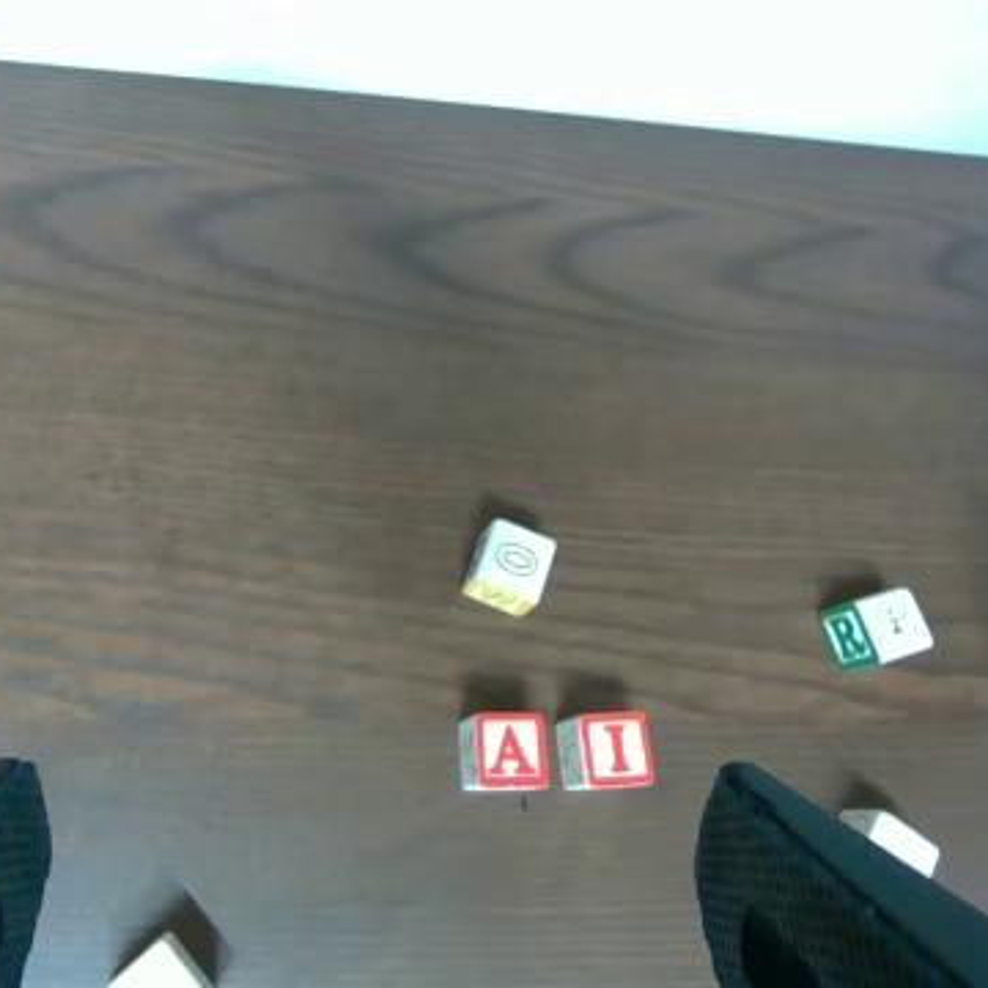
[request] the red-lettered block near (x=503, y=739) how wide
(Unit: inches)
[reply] About 1.4 in.
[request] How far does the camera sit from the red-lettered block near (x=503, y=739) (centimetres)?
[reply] About 36.6 cm.
